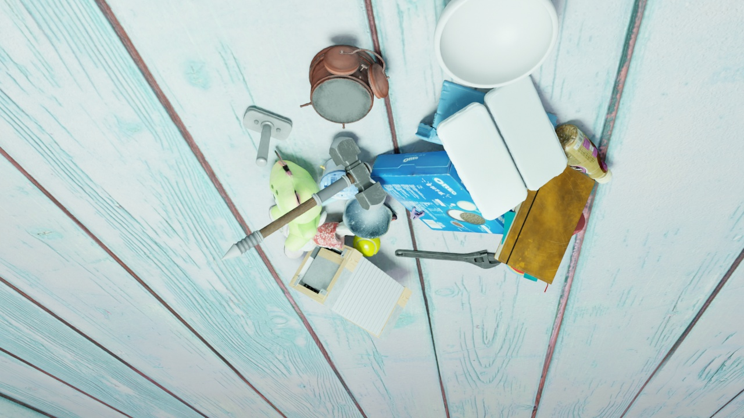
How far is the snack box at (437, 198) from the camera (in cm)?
105.9
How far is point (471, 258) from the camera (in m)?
1.35
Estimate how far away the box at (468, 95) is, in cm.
96.8
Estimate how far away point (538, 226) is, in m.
1.06
